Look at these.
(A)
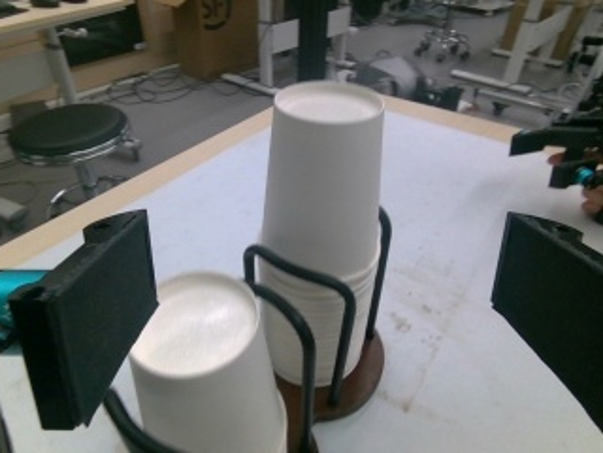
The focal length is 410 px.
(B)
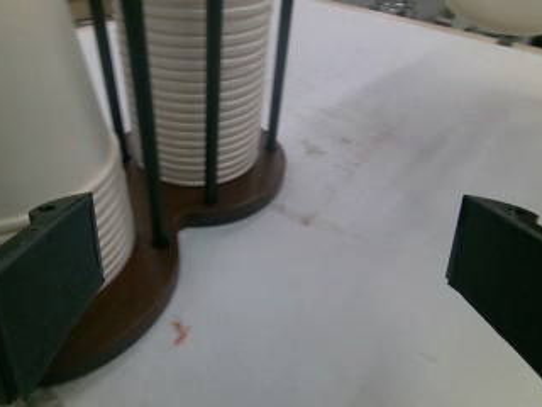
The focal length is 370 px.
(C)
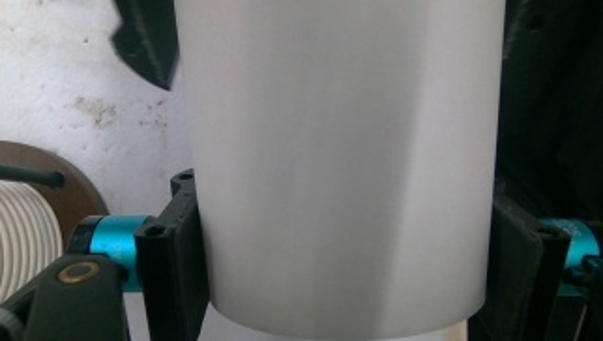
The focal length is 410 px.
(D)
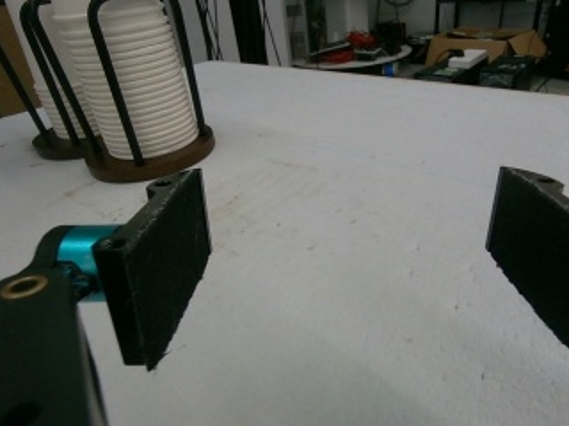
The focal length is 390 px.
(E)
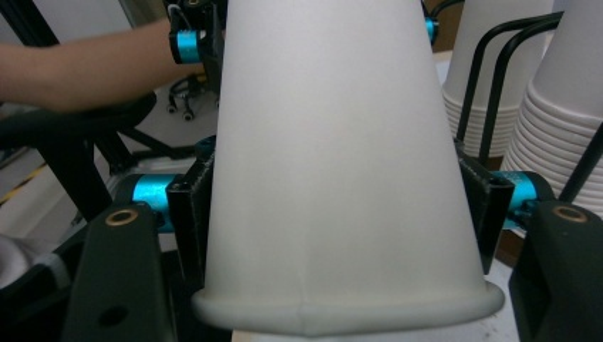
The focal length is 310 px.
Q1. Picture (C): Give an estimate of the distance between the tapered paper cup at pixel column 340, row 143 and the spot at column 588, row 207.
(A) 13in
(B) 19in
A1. A

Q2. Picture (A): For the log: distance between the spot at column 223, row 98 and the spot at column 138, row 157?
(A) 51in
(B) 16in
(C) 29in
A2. C

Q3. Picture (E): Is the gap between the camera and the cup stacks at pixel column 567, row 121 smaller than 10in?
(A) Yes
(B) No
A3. A

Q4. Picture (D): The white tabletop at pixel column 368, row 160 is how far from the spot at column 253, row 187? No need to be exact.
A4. 3in

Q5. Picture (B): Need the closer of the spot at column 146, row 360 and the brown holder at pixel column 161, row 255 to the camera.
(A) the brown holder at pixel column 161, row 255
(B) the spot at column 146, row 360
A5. B

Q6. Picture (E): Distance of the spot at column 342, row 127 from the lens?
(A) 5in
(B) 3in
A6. B

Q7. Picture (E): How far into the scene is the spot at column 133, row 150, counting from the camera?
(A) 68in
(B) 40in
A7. A

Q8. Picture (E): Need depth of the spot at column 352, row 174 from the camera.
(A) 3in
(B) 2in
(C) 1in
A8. A

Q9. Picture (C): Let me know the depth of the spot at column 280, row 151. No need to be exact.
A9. 3in

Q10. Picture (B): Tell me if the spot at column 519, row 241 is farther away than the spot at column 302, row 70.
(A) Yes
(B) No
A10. B

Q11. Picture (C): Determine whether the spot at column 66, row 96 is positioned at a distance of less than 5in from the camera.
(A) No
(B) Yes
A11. A

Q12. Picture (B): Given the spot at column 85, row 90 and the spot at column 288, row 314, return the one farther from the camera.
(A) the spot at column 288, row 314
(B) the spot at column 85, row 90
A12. A

